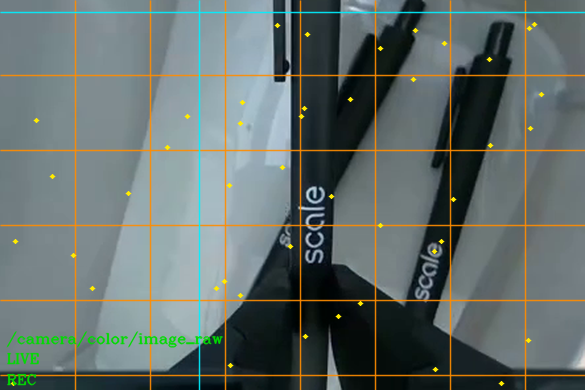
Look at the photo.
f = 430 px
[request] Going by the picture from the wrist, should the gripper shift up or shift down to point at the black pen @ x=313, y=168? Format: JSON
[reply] {"value": "up"}
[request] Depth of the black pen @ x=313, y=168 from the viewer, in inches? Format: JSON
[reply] {"value_in": 3.5}
